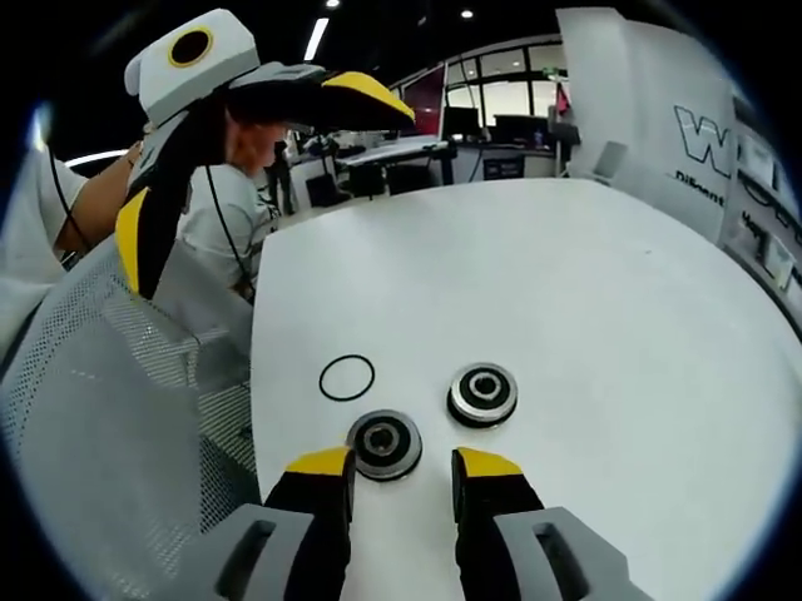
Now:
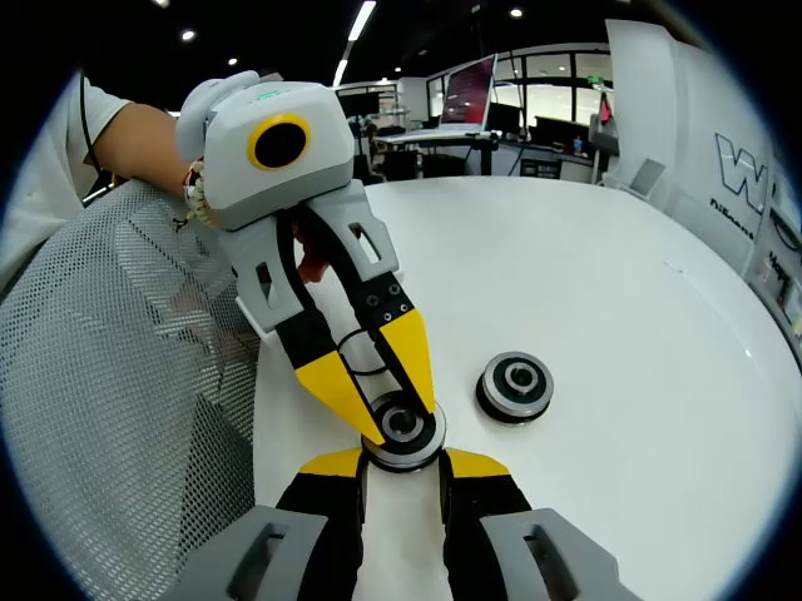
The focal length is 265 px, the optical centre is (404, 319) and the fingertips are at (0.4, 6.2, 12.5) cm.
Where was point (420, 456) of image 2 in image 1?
[401, 466]
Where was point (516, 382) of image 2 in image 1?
[481, 391]
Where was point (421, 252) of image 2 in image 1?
[387, 275]
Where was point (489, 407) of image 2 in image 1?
[459, 416]
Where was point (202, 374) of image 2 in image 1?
[202, 415]
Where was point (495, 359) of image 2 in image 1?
[460, 372]
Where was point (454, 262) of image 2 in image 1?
[418, 281]
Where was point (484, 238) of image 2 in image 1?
[447, 252]
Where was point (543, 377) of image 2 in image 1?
[506, 383]
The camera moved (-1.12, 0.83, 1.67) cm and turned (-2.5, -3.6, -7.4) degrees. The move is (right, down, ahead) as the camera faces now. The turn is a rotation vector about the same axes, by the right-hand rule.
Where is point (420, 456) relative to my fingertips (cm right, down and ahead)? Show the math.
In image 1: (401, 466)
Lens distortion: too large to triangulate
Depth by eye ≈ 10.8 cm
Right of the camera ≈ 0.7 cm
Down from the camera ≈ 6.2 cm
From the fingertips = (right, down, depth) - fingertips = (0.7, 6.2, 10.8) - (0.4, 6.2, 12.5) = (0.3, 0.0, -1.7) cm
If I closed now, would that point be between the fingertips? yes
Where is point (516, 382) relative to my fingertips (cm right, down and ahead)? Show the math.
In image 1: (481, 391)
Lens distortion: too large to triangulate
Depth by eye ≈ 13.1 cm
Right of the camera ≈ 6.1 cm
Down from the camera ≈ 3.4 cm
From the fingertips = (right, down, depth) - fingertips = (6.1, 3.4, 13.1) - (0.4, 6.2, 12.5) = (5.7, -2.8, 0.6) cm
If I closed now, would that point be between the fingertips? no
